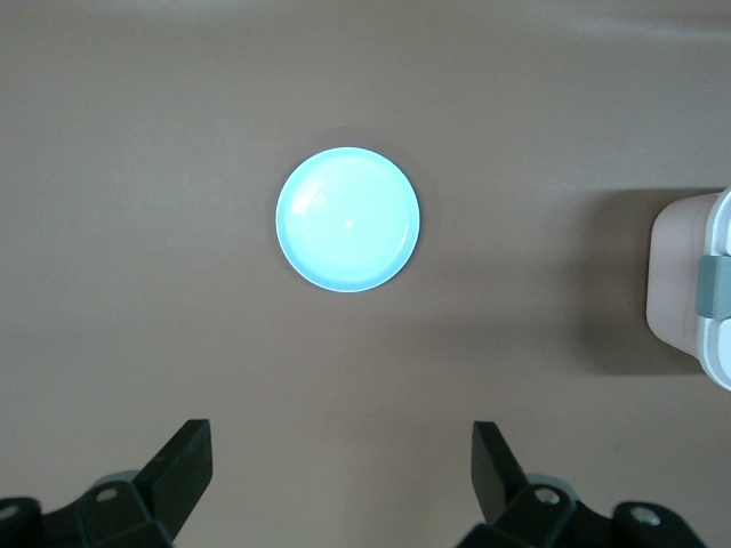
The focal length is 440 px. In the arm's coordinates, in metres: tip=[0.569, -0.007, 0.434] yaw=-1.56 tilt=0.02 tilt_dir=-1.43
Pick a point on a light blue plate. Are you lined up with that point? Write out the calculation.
Light blue plate: pixel (346, 206)
Spot straight below the gripper: (357, 297)
Error right in the image: about -0.011 m
Error up in the image: about 0.121 m
Image right, in the arm's axes = (cos(yaw), sin(yaw)) = (cos(-1.56), sin(-1.56)) = (0.011, -1.000)
Image up, in the arm's axes = (-sin(yaw), cos(yaw)) = (1.000, 0.011)
Move = error right * image right + error up * image up = -0.011 * (0.011, -1.000) + 0.121 * (1.000, 0.011) = (0.121, 0.012) m
Goal = tip + move = (0.569, -0.007) + (0.121, 0.012) = (0.690, 0.005) m
Length of the move = sqrt(0.121^2 + 0.012^2) = 0.122 m
Lined up (within 0.02 m)? 0.122 >= 0.02, so no
